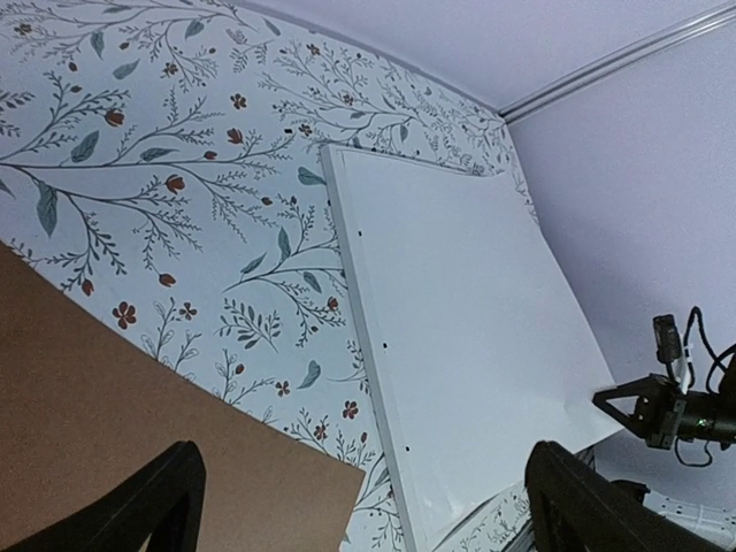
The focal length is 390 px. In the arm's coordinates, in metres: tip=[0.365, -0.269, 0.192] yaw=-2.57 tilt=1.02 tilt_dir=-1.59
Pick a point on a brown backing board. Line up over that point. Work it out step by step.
Brown backing board: pixel (90, 407)
Spot straight below the gripper: (175, 420)
Gap right in the picture ≈ -0.058 m
Gap up in the picture ≈ 0.002 m
Picture right, in the arm's axes = (cos(yaw), sin(yaw)) = (cos(-2.57), sin(-2.57)) = (-0.841, -0.541)
Picture up, in the arm's axes = (-sin(yaw), cos(yaw)) = (0.541, -0.841)
Move = gap right × picture right + gap up × picture up = -0.058 × (-0.841, -0.541) + 0.002 × (0.541, -0.841) = (0.050, 0.030) m
New position = tip + move = (0.365, -0.269) + (0.050, 0.030) = (0.415, -0.239) m
Distance to move = √(0.050² + 0.030²) = 0.058 m
Already lined up (within 0.02 m)? 0.058 ≥ 0.02, so no
